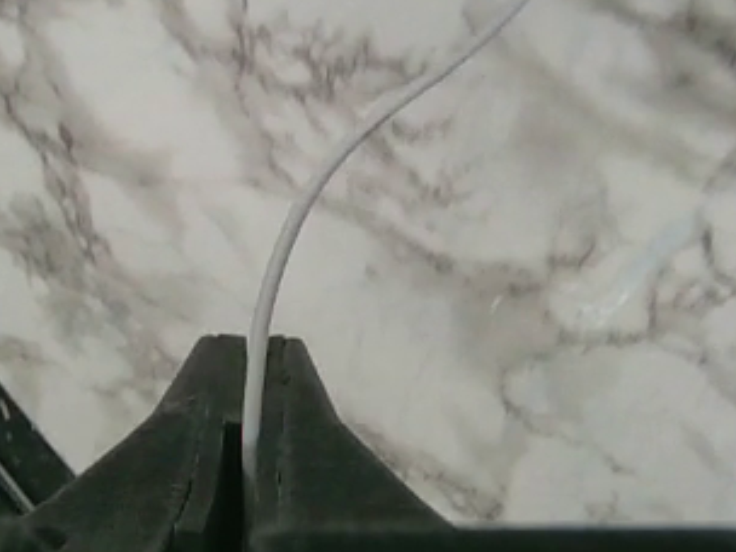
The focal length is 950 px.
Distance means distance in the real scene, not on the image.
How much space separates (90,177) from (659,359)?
10.09 inches

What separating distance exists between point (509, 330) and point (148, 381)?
0.15 metres

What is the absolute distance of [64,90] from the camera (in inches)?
17.37

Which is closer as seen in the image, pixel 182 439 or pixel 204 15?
pixel 182 439

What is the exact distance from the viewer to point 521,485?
362 millimetres

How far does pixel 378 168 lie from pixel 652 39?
12.0 cm

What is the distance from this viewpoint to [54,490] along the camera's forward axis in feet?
1.33

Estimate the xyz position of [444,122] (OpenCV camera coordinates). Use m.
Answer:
(0.031, -0.064, 0.395)

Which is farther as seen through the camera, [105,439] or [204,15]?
[204,15]

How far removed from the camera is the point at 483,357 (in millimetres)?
374

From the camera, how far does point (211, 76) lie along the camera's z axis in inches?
16.70

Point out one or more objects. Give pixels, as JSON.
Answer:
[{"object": "cable", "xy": [335, 161]}]

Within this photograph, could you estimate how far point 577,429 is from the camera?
1.185ft

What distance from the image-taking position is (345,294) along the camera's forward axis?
39.1 cm

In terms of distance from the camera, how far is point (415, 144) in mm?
396

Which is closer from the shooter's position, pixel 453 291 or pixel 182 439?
pixel 182 439

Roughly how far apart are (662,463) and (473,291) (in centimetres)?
9.3

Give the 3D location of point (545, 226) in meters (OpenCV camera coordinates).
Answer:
(0.069, -0.020, 0.377)
